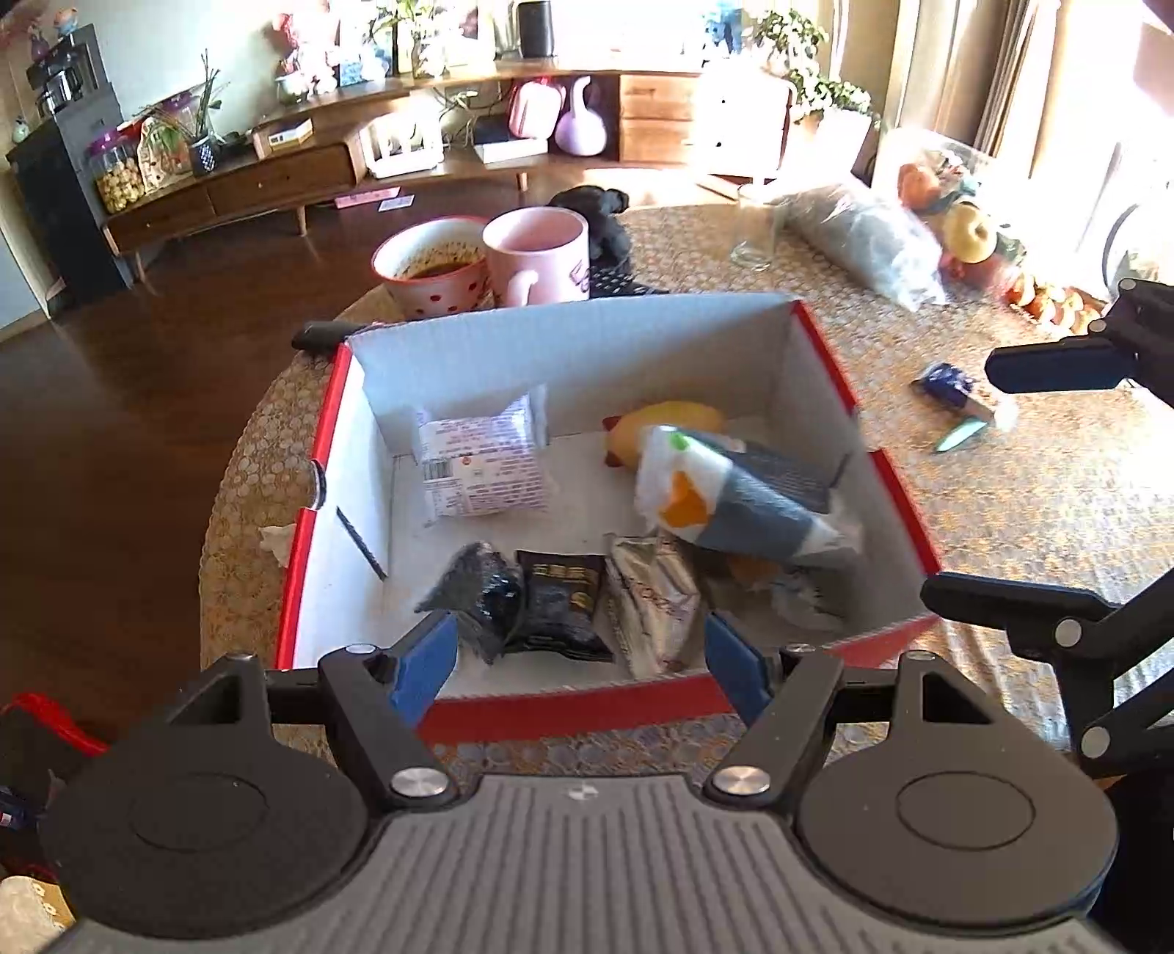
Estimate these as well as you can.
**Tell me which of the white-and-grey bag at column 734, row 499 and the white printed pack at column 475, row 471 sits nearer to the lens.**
The nearer one is the white-and-grey bag.

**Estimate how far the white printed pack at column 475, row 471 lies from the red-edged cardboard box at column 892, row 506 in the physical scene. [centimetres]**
That's roughly 22.4 centimetres.

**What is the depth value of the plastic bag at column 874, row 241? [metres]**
About 0.460 metres from the camera.

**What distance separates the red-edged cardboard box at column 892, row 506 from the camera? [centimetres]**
I'd estimate 22.8 centimetres.

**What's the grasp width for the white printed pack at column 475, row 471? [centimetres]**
Looks like 7.0 centimetres.

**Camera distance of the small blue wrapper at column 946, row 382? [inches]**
Estimated at 15.5 inches.

